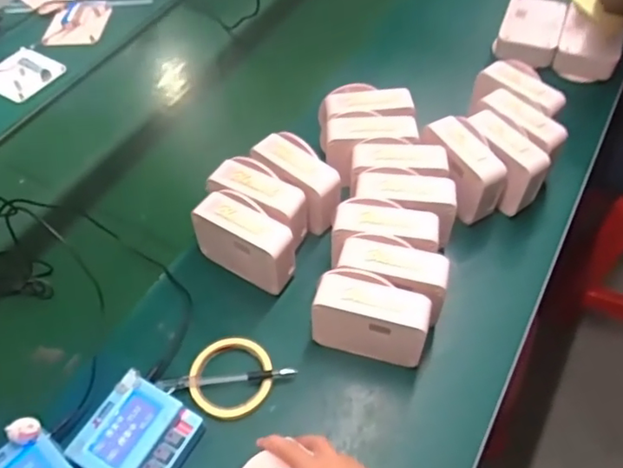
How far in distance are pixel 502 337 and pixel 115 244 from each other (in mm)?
509

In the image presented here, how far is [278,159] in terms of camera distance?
72.2 cm

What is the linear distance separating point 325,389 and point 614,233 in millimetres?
875

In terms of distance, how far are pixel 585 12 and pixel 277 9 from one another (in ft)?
1.900

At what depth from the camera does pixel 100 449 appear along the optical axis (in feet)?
1.880

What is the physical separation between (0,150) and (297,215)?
0.519m

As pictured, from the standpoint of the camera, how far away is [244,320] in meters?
0.702

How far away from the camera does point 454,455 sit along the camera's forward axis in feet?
1.954

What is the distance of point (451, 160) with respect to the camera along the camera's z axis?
2.421 feet

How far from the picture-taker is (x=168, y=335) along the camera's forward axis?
690 millimetres

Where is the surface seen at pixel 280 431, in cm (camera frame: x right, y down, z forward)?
(-3.4, 22.0, 63.2)

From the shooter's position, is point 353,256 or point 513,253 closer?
point 353,256

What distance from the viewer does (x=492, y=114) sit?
756 millimetres

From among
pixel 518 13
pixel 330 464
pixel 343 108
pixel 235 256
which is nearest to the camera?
pixel 330 464

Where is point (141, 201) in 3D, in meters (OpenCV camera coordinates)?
(-0.258, -0.050, 0.861)

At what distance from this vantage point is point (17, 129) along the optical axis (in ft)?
3.051

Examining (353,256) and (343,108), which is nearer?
(353,256)

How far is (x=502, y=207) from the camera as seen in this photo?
0.774 metres

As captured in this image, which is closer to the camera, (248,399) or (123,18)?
(248,399)

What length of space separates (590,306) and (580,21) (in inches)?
26.59

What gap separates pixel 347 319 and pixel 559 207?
14.66 inches

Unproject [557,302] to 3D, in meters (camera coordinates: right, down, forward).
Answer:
(0.587, 0.164, 1.333)

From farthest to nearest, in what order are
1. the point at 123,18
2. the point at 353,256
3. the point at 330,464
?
the point at 123,18
the point at 353,256
the point at 330,464
